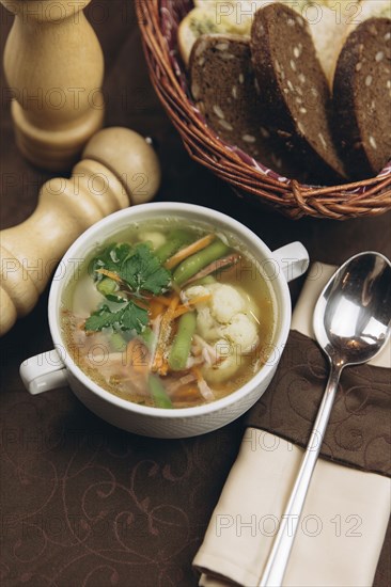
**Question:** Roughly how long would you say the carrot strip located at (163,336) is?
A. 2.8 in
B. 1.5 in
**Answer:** B

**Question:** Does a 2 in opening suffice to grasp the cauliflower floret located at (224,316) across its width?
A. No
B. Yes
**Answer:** B

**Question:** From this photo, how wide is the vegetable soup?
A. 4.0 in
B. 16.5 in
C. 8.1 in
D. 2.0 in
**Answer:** A

